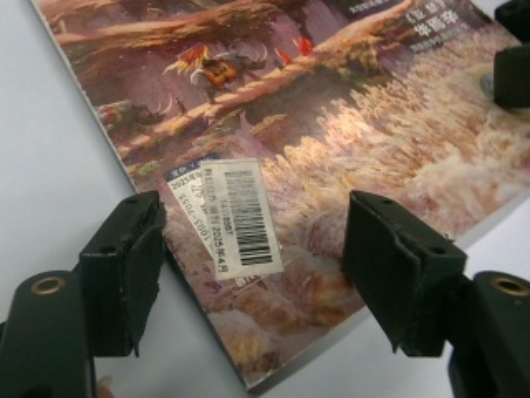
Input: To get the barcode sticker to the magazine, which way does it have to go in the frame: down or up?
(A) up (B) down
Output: (A)
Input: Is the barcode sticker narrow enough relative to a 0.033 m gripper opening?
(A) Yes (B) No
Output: (A)
